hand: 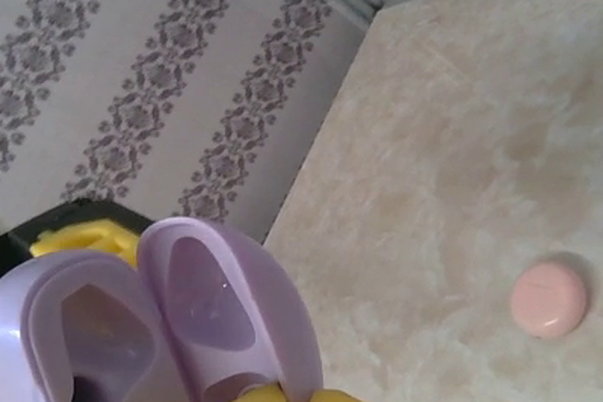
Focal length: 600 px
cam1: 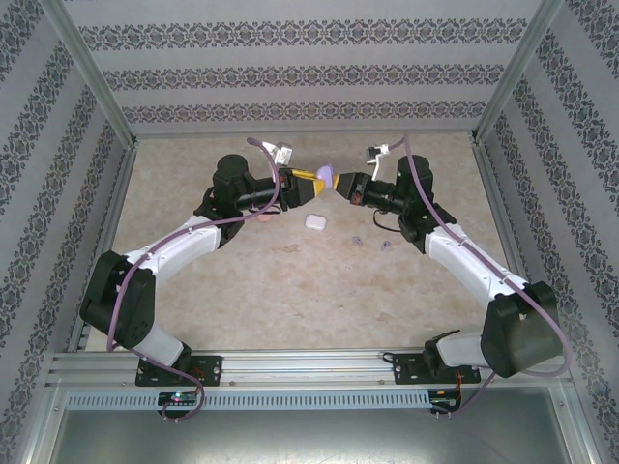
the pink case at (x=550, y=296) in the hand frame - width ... 1.8 inches
